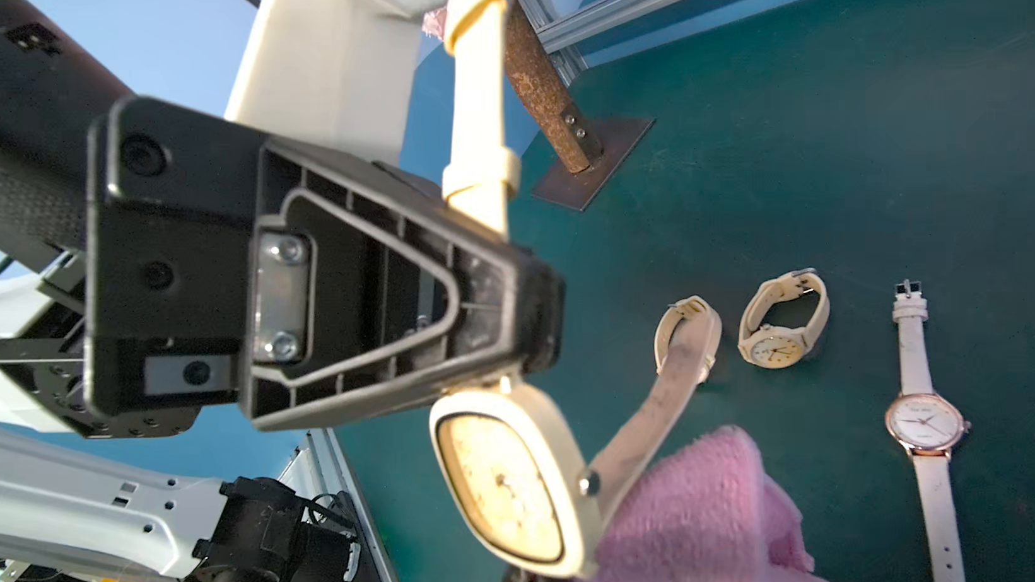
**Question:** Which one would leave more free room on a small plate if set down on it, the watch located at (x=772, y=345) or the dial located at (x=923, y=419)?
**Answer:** the dial

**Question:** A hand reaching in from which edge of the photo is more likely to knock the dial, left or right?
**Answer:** right

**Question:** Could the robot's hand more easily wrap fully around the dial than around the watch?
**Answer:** yes

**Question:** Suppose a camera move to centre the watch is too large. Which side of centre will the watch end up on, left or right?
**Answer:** left

